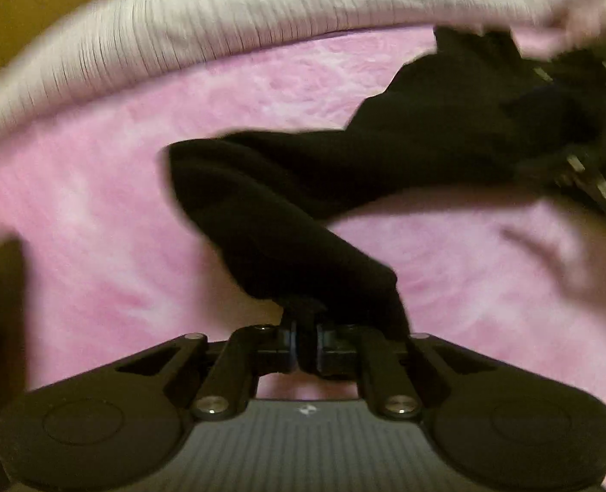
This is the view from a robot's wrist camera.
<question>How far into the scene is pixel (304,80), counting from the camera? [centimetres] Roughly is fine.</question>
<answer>It's roughly 39 centimetres from the lens.</answer>
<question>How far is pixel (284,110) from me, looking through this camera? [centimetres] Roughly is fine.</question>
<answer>Somewhere near 35 centimetres.</answer>
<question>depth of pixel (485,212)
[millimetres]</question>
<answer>Looks like 232 millimetres.</answer>
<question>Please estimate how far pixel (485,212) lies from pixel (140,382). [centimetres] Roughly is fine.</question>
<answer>roughly 25 centimetres</answer>
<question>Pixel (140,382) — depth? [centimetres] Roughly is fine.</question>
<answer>Approximately 7 centimetres.</answer>
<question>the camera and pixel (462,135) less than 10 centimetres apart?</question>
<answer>no</answer>
